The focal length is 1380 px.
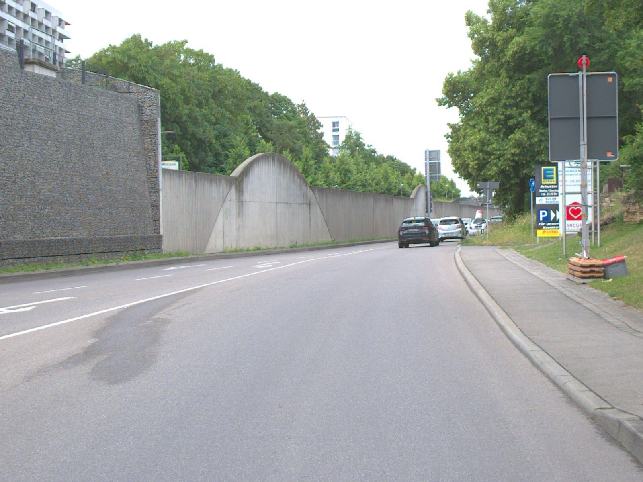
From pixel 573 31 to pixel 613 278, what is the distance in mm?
43195

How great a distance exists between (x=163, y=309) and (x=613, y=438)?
510 inches

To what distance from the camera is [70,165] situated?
41357mm

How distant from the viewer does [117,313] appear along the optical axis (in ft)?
67.4

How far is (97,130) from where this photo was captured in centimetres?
4396

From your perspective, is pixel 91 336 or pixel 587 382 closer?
pixel 587 382

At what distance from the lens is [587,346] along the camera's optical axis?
1458 centimetres

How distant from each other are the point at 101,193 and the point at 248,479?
36514mm

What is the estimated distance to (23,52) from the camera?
39299 millimetres

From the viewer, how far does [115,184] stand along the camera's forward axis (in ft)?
147

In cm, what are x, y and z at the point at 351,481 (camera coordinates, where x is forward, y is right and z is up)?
(785, 17, -136)

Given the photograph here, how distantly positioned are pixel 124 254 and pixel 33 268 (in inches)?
290

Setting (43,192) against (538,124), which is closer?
(43,192)

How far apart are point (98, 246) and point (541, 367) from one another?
3013 centimetres

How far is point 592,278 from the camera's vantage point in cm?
2460

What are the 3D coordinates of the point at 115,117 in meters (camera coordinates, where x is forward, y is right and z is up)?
(45.70, -6.86, 4.07)

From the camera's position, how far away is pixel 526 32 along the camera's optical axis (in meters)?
70.1

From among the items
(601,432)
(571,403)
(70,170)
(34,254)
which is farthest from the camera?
(70,170)

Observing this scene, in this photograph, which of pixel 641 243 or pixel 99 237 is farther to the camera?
pixel 99 237

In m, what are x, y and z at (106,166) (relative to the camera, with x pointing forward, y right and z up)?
(44.31, -6.94, 2.40)

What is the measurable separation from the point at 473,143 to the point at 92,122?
99.8ft

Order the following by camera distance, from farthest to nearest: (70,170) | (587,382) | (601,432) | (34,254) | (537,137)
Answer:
(537,137), (70,170), (34,254), (587,382), (601,432)

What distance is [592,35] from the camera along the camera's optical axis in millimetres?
65899
